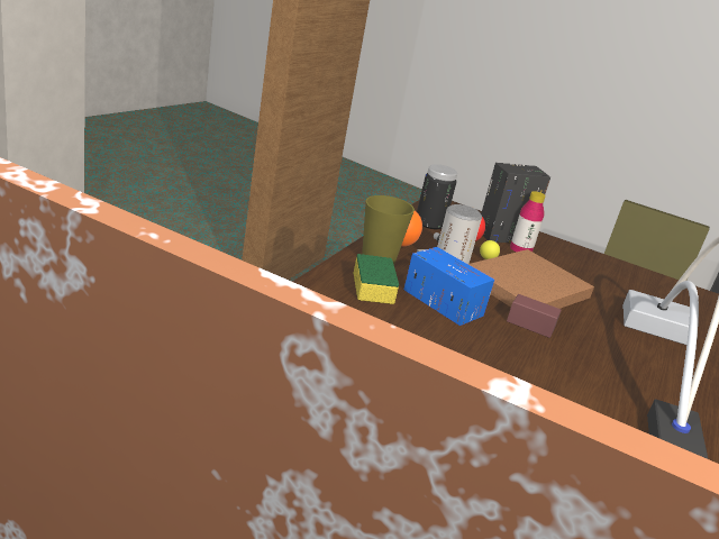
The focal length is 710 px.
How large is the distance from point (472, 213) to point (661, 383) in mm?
430

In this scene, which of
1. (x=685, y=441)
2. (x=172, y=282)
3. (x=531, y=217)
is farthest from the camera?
(x=531, y=217)

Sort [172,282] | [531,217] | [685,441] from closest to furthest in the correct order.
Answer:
[172,282], [685,441], [531,217]

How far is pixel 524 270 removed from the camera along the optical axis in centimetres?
135.9

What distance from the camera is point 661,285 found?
1.478m

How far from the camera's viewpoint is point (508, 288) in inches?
50.29

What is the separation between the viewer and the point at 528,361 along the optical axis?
3.669ft

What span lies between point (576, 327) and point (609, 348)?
0.070 m

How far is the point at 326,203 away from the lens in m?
2.908

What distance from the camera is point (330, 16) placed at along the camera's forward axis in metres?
2.399

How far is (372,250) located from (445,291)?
7.08 inches

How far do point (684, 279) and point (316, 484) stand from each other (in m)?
1.055

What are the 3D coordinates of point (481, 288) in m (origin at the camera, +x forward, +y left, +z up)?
(1.169, -0.201, -0.030)

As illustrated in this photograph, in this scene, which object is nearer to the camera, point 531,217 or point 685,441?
point 685,441

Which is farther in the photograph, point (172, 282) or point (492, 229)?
point (492, 229)

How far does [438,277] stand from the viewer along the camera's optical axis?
1.189m

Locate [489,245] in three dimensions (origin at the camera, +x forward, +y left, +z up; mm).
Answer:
(1412, -258, 48)

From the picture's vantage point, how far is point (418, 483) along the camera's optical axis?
0.330 meters

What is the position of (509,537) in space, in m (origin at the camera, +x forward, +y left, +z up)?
(0.317, -0.067, -0.119)

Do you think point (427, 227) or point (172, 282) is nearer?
point (172, 282)

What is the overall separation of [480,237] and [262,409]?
1162mm

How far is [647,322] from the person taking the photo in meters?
1.266

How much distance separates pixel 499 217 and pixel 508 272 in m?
0.195
